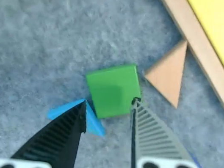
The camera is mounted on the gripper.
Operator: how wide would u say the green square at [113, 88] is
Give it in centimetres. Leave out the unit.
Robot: 3.5
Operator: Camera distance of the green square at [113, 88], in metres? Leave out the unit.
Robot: 0.134
